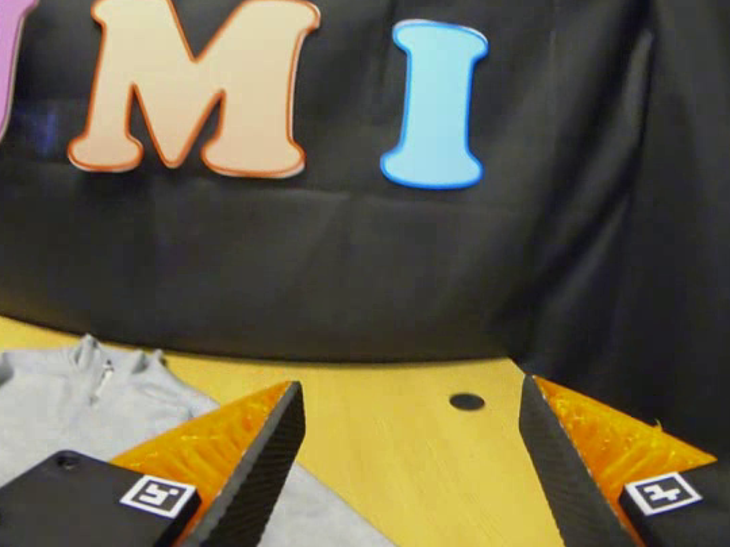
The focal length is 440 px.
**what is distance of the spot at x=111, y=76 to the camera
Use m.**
0.521 m

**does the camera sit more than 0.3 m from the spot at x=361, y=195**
yes

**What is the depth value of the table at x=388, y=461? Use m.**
0.506 m

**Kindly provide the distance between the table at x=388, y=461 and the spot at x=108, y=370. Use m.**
0.439 m

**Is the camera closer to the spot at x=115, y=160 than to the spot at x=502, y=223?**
yes

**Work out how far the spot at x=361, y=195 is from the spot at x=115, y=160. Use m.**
0.399 m

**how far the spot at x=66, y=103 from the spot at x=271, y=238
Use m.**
0.429 m

